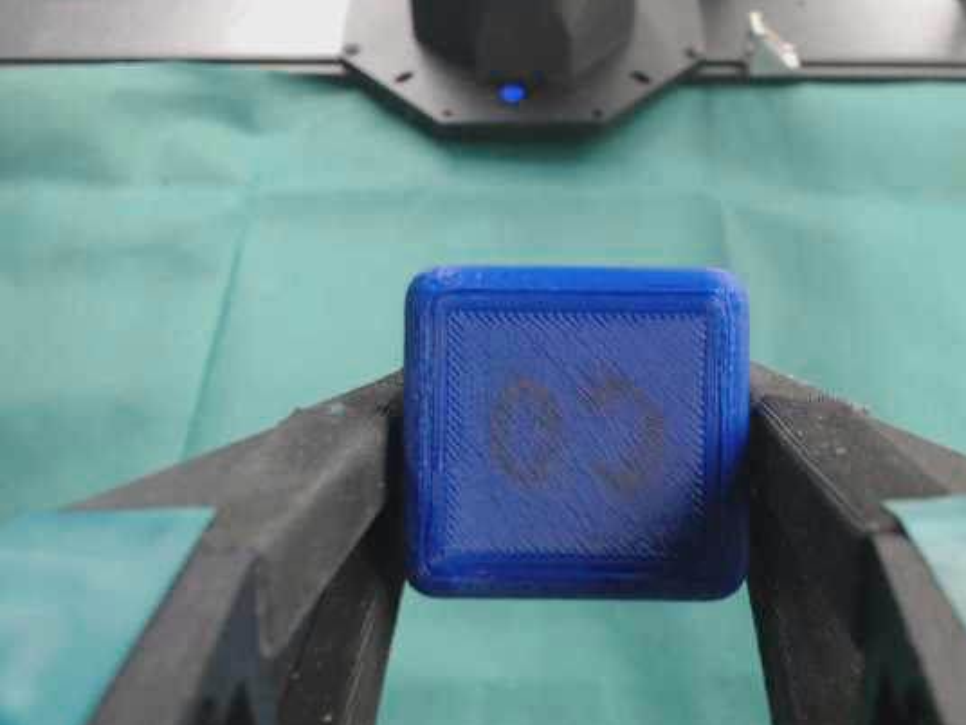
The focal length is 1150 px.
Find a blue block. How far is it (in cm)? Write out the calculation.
Pixel: (579, 395)
Edge pixels: (407, 431), (747, 434)
Apparent span = sqrt((747 - 407)^2 + (434 - 431)^2) = 340 px
Physical span ≈ 4.2 cm
Depth = focal length * physical span / apparent span = 1150 * 4.2 / 340 = 14.2 cm
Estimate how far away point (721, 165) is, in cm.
57.8
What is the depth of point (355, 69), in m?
0.60
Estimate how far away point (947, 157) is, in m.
0.58
